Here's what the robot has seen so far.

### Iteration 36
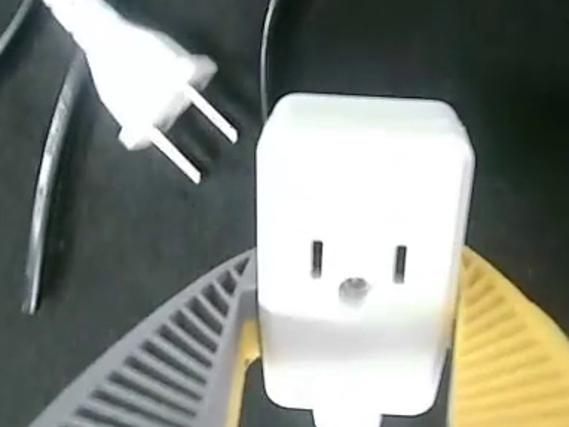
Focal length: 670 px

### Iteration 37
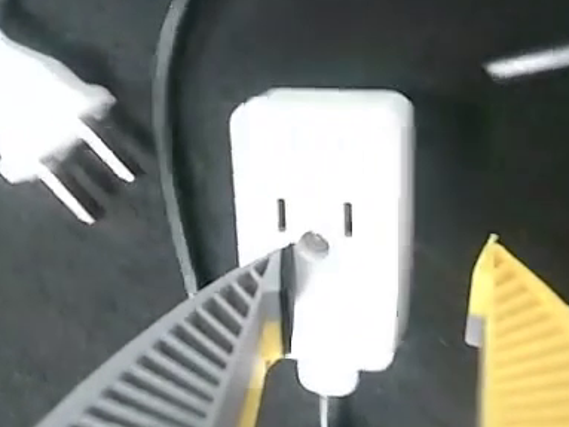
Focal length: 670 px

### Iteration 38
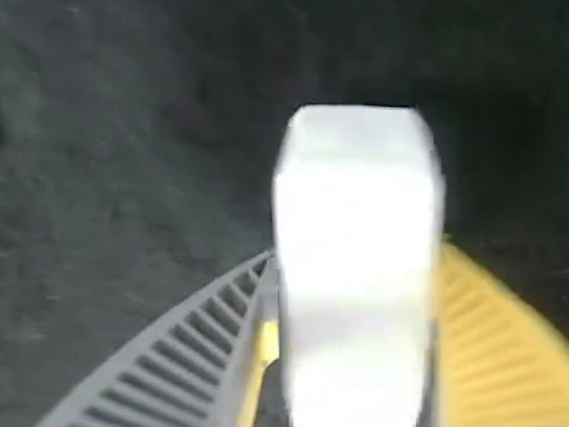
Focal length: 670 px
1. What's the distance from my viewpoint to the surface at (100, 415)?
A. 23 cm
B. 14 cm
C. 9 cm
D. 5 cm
C.
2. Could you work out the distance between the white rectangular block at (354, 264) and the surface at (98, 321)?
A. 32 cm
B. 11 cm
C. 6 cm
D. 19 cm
C.
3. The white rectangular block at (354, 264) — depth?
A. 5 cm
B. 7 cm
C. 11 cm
C.
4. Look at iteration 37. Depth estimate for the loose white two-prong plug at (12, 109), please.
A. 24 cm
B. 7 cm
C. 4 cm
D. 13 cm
D.
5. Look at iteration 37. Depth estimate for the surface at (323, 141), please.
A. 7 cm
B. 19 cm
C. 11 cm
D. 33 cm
C.
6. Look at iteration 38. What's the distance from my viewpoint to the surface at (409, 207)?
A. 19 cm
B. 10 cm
B.
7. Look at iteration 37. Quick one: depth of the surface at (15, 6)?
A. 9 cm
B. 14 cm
B.
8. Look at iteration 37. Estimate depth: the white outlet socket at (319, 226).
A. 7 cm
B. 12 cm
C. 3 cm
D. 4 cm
B.
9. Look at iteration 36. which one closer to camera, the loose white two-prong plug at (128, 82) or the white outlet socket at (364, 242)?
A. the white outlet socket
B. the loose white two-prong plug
A.
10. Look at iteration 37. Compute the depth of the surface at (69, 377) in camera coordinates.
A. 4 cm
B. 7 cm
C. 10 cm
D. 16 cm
D.
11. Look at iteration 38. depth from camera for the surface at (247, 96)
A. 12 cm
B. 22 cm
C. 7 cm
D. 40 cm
A.
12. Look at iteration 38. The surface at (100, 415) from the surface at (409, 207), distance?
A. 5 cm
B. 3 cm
A.
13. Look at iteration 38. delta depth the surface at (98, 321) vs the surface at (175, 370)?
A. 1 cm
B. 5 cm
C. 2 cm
B.
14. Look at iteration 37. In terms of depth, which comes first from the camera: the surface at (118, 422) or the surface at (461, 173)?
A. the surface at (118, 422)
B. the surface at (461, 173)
A.
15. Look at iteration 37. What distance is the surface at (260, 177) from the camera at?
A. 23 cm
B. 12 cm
B.
